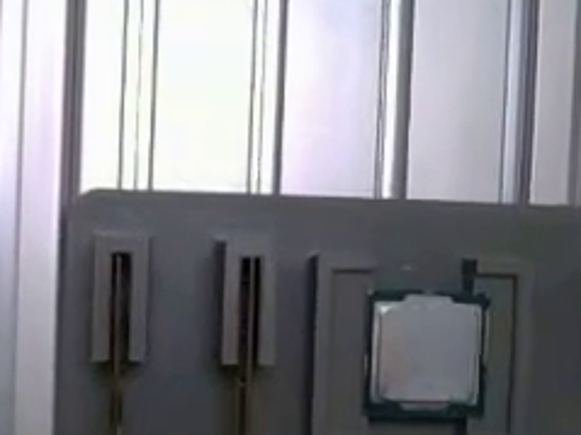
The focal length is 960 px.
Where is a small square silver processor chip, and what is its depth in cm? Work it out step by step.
Pixel: (424, 341)
Endpoints: (423, 415), (428, 292)
Size in the image = sqrt((428 - 423)^2 + (415 - 292)^2) = 123 px
Real size ≈ 3.6 cm
Distance = focal length * real size / size in the image = 960 * 3.6 / 123 = 28.1 cm
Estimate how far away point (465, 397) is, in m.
0.281
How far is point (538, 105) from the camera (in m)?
0.296
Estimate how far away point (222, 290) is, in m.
0.285
